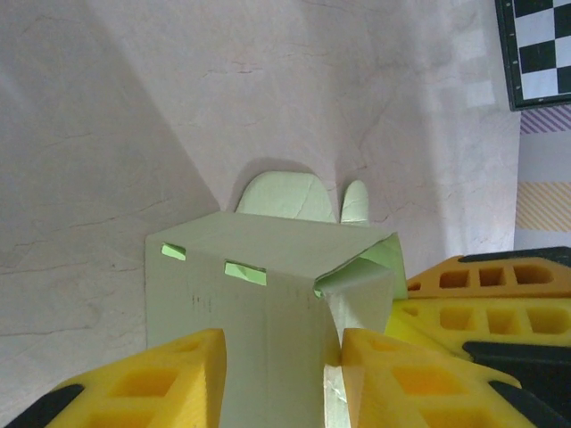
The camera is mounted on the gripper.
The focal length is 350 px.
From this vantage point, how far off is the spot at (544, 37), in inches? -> 18 in
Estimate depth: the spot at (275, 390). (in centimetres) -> 10 cm
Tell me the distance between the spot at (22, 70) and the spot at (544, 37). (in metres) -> 0.58 m
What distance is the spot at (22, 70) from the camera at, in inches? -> 5 in
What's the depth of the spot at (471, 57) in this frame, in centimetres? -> 42 cm
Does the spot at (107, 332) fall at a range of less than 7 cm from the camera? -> No
